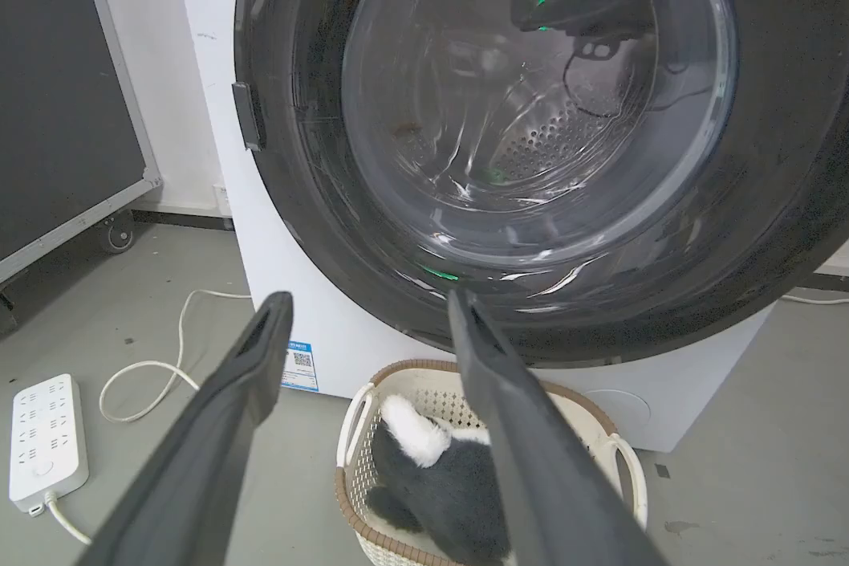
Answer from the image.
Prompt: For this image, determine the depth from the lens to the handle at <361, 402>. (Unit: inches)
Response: 17.9

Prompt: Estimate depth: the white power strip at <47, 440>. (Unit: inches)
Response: 22.8

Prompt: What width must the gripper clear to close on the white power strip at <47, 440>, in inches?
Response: 4.4

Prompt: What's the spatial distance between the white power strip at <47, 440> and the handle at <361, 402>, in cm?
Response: 51.4

